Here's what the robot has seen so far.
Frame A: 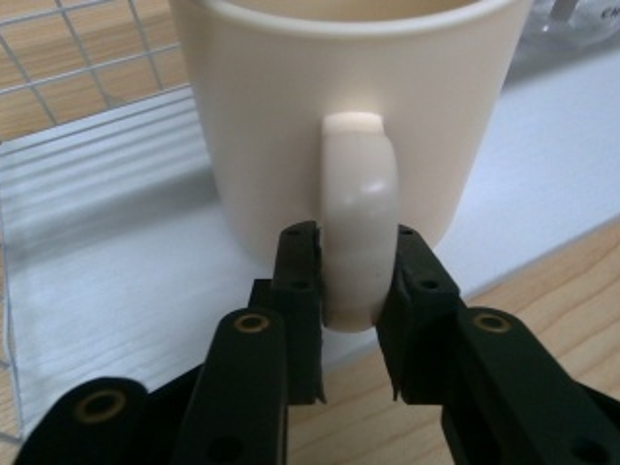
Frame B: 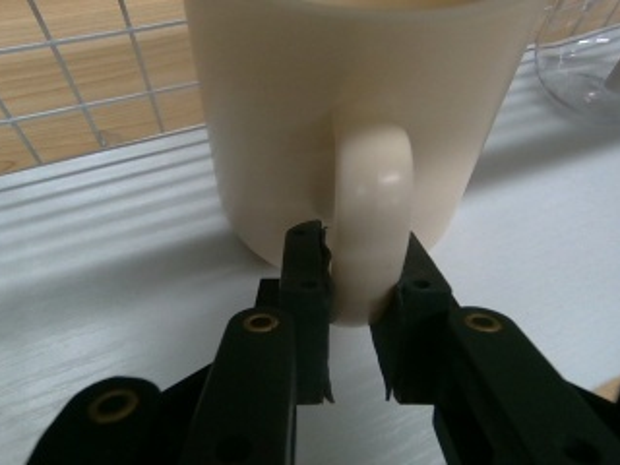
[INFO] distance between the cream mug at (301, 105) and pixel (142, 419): 5.3 centimetres
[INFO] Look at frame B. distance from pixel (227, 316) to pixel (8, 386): 6.5 centimetres
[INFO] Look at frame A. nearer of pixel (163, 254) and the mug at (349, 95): the mug at (349, 95)
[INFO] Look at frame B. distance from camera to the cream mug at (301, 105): 7.2 centimetres
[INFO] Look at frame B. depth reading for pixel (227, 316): 13.4 centimetres
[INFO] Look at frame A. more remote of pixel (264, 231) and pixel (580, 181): pixel (580, 181)
